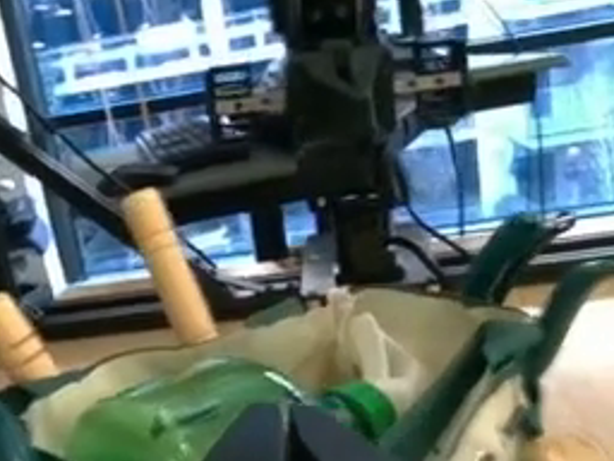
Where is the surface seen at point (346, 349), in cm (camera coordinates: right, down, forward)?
(1.5, 4.7, 30.6)

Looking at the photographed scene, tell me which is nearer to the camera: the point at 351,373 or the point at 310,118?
the point at 351,373

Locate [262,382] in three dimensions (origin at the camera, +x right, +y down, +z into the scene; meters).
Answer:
(-0.014, 0.045, 0.227)

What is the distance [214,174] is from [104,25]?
9.246 ft

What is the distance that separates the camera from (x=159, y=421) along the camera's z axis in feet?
0.684

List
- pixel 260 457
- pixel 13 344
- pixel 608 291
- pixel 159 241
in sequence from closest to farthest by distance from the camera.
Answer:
pixel 260 457 → pixel 13 344 → pixel 159 241 → pixel 608 291

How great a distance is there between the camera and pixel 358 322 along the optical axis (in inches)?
12.22

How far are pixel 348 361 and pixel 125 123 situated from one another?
3660 millimetres

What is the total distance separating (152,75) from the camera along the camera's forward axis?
12.328 feet

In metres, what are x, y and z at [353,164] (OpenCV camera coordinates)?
(0.037, -0.055, 0.677)

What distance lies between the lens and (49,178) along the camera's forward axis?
28.10 inches

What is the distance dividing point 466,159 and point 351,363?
347.6cm

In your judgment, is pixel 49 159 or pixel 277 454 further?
pixel 49 159

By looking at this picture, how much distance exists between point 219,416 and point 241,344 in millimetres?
87

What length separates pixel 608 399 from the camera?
1.636 ft

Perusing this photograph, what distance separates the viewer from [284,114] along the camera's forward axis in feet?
1.794

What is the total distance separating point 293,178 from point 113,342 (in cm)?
49.6

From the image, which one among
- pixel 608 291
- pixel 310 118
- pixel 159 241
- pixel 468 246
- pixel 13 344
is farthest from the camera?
pixel 468 246

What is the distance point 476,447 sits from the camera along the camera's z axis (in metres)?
0.236

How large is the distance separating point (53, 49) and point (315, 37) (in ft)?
11.332

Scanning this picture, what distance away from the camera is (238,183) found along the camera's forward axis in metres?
1.121

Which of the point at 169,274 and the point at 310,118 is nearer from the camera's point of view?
the point at 169,274

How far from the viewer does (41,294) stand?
2.666ft
